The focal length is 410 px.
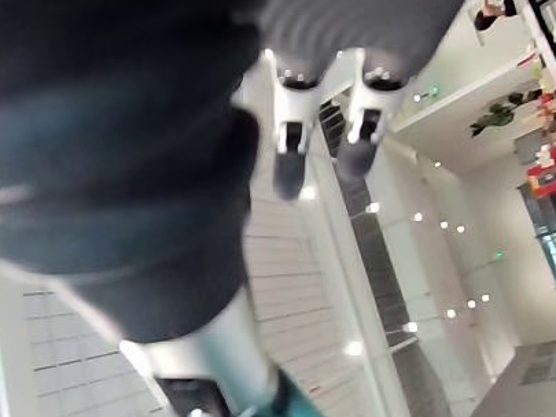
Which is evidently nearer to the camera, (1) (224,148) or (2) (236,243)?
(1) (224,148)

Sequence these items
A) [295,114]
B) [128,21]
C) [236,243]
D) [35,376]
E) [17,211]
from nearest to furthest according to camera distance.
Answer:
[128,21] < [17,211] < [236,243] < [295,114] < [35,376]

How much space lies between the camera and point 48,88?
0.054 m

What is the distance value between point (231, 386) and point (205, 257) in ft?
0.221

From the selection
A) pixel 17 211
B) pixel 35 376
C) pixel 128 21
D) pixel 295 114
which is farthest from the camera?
pixel 35 376

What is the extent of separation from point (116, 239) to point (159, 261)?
11 mm

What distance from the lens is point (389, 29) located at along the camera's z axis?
91 mm

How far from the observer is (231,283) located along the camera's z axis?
107mm

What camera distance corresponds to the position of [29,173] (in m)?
0.066

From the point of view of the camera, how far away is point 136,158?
60 mm

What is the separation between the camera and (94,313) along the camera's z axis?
0.336 feet

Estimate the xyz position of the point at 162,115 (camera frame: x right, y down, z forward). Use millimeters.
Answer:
(-15, -12, 56)

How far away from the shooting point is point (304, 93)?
13.0 cm

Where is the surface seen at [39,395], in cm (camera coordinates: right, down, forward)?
(-84.0, 66.0, 144.9)

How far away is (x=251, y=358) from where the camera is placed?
0.447 ft

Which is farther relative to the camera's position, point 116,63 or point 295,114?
point 295,114

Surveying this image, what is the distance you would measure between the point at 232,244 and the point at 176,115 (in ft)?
0.155

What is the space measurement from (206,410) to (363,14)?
5.18 inches

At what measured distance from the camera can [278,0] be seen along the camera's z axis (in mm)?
70

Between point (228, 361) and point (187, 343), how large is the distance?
19mm

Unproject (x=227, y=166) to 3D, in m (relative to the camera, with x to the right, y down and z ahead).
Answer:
(-0.009, -0.007, 0.074)

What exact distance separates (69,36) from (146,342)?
8.2cm

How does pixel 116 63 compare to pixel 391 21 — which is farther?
pixel 391 21
